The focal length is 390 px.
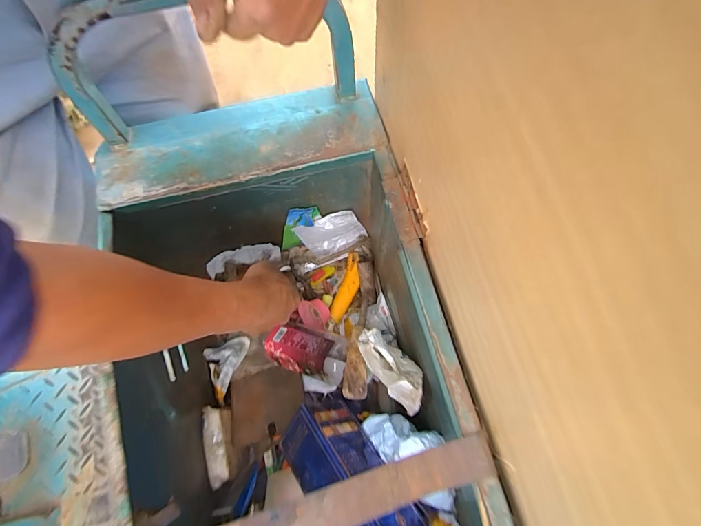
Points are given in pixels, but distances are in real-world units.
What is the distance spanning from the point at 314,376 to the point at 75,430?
0.433 m

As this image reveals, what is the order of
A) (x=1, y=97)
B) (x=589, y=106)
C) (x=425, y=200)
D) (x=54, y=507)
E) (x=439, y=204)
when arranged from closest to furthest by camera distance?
(x=589, y=106)
(x=439, y=204)
(x=425, y=200)
(x=1, y=97)
(x=54, y=507)

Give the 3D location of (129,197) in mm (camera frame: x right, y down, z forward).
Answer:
(-225, -67, 393)

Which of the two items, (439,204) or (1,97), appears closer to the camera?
(439,204)

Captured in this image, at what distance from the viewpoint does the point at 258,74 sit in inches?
58.99

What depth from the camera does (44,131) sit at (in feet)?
1.474

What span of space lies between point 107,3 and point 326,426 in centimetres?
45.5

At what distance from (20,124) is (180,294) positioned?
0.308 metres

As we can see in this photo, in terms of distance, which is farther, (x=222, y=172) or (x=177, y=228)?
(x=177, y=228)

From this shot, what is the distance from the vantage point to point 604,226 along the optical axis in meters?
0.127

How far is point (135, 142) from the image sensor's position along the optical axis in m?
0.415

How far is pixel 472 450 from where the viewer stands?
11.95 inches

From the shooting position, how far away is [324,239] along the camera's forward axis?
69.0 cm

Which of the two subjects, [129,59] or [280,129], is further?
[129,59]

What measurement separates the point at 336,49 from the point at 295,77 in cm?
125.2

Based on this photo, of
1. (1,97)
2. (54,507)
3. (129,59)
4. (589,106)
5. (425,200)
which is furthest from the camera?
(54,507)

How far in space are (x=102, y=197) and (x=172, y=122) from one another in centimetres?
11.5

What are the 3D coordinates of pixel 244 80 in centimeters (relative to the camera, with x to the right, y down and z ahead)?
(-40.8, -70.6, 149.0)

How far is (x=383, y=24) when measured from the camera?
1.085ft

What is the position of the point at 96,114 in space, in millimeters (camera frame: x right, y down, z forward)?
(-244, -143, 371)

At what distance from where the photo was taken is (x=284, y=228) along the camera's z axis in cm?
64.3

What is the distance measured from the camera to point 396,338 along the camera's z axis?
599 mm

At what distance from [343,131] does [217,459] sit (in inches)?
17.54
